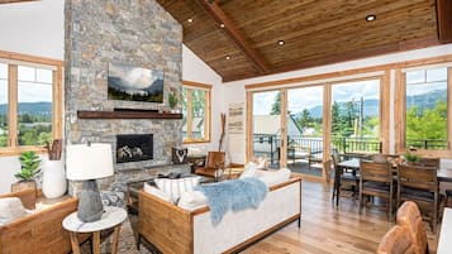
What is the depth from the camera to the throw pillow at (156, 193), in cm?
266.3
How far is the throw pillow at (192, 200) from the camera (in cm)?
233.2
